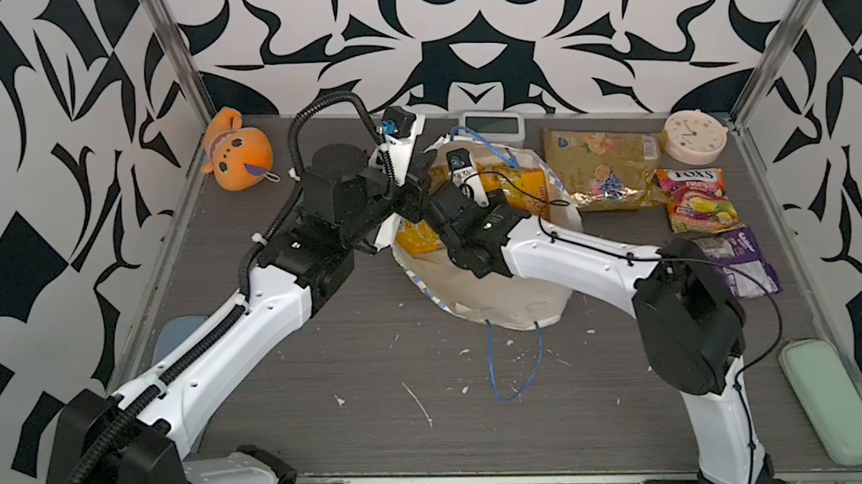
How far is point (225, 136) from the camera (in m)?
1.081
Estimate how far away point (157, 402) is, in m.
0.429
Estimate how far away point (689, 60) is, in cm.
118.1
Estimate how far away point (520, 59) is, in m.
1.170
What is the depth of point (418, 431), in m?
0.836
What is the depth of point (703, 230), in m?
1.029
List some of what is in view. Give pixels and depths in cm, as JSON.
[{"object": "Fox's fruits candy packet", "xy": [696, 201], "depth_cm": 105.5}, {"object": "orange plush toy", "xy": [248, 157], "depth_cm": 105.0}, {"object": "pink round timer clock", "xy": [694, 137], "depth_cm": 116.7}]
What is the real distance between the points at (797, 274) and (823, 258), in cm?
5.4
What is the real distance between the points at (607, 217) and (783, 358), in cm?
35.2
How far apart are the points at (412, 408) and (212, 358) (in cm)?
45.3
